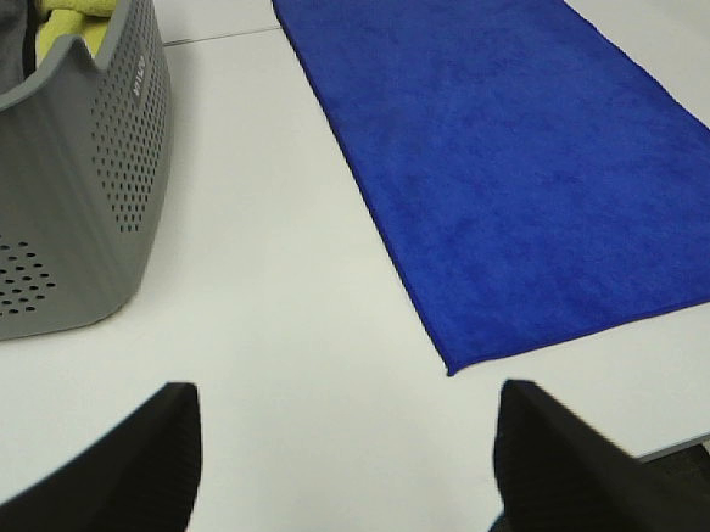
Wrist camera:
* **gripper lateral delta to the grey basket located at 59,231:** Left by 0.171 m.
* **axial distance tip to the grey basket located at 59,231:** 0.251 m.
